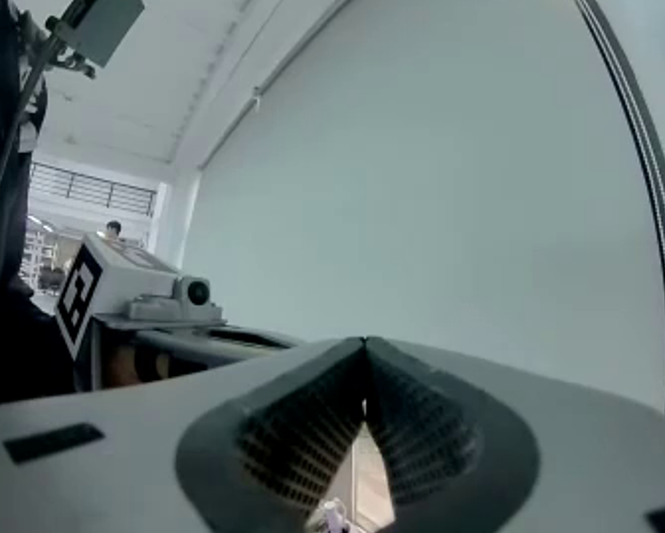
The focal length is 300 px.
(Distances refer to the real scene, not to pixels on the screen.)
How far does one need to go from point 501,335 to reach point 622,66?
0.566m

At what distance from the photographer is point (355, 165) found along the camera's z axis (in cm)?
93.7

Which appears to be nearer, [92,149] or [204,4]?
[204,4]

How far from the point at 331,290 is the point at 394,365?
917 mm

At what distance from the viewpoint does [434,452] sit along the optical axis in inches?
3.09

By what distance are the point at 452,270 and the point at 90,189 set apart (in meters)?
5.788

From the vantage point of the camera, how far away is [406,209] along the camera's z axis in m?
0.753

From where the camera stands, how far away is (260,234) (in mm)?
1541

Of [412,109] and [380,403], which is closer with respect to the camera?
[380,403]

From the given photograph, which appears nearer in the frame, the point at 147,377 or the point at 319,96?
the point at 147,377

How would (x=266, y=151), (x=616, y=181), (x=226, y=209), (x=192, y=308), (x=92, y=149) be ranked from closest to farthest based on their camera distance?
(x=192, y=308), (x=616, y=181), (x=266, y=151), (x=226, y=209), (x=92, y=149)

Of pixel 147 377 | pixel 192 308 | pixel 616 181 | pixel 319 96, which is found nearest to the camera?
pixel 147 377

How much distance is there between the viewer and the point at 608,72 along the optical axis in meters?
0.332

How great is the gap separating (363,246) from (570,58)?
71.5cm

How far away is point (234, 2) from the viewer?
1370 mm

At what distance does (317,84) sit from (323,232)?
2.314 ft

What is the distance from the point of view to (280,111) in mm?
1502

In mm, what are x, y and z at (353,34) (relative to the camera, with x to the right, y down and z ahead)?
(66, -937, 985)

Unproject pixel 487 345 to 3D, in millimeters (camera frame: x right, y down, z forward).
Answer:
(309, 172, 571)

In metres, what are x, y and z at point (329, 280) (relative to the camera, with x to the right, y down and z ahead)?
(-0.010, 0.047, 1.023)

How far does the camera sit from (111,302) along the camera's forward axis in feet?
0.538

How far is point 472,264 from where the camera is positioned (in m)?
0.601

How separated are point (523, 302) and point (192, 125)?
318.9cm
